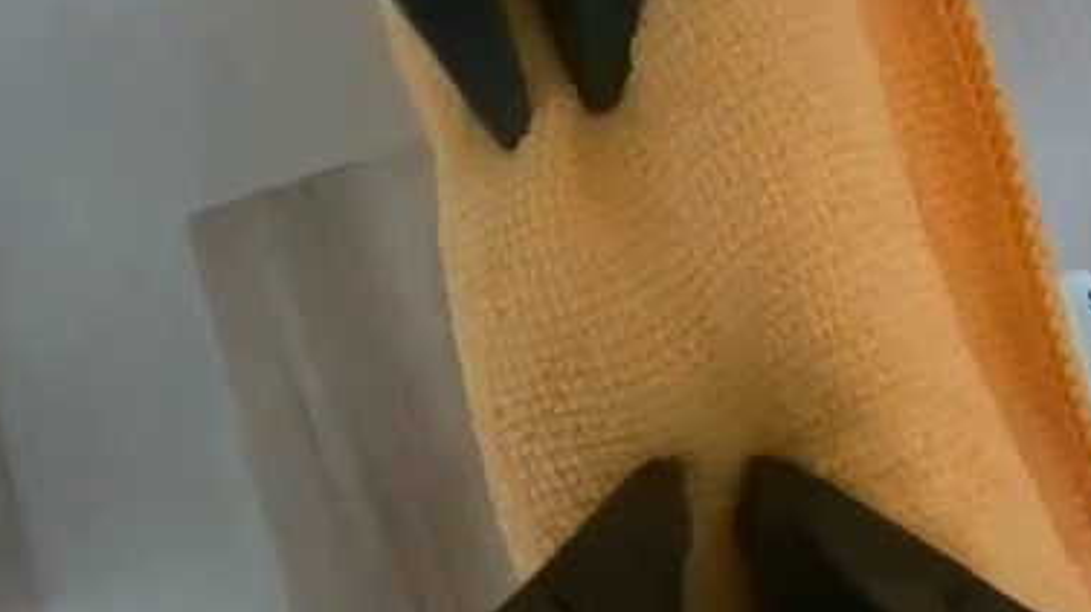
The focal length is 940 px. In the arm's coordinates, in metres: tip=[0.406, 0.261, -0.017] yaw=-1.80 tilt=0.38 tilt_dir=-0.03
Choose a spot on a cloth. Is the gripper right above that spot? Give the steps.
Cloth: pixel (750, 271)
Where the gripper would land: (713, 491)
Offset right in the image ≈ 0.004 m
Offset up in the image ≈ 0.024 m
Image right, in the arm's axes = (cos(yaw), sin(yaw)) = (cos(-1.80), sin(-1.80)) = (-0.227, -0.974)
Image up, in the arm's axes = (-sin(yaw), cos(yaw)) = (0.974, -0.227)
Move = offset right × image right + offset up × image up = 0.004 × (-0.227, -0.974) + 0.024 × (0.974, -0.227) = (0.022, -0.009) m
Target = tip + move = (0.406, 0.261) + (0.022, -0.009) = (0.428, 0.252) m
Length of the move = √(0.022² + (-0.009)²) = 0.024 m
Lined up (within 0.02 m)? 0.024 ≥ 0.02, so no
